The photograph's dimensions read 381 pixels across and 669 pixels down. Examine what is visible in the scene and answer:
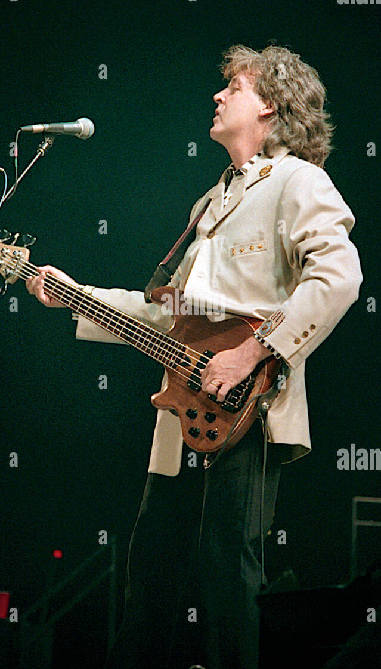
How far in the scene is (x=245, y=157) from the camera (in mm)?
2652

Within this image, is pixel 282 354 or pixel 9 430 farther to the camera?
pixel 9 430

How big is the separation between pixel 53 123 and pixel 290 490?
1.64 metres

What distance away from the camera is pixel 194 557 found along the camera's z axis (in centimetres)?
252

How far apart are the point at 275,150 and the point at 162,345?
0.80 metres

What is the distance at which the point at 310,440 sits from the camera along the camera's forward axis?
8.92 ft

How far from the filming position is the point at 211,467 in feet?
7.84

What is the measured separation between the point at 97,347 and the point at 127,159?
76 cm

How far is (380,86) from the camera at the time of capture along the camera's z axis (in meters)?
2.86

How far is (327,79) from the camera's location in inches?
114

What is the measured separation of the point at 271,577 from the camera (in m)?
2.88

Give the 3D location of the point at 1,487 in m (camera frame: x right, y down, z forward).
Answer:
(-0.74, 0.60, 2.96)

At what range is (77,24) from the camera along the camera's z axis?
3.00 metres

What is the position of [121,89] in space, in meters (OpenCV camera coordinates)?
(-0.27, -0.97, 3.00)

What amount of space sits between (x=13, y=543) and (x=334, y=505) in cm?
125

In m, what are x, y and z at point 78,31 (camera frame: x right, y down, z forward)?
(-0.45, -1.20, 3.00)

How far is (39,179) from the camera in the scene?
9.90 ft

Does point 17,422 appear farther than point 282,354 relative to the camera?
Yes

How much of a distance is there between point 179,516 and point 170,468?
16 cm

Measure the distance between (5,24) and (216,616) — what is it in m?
2.36
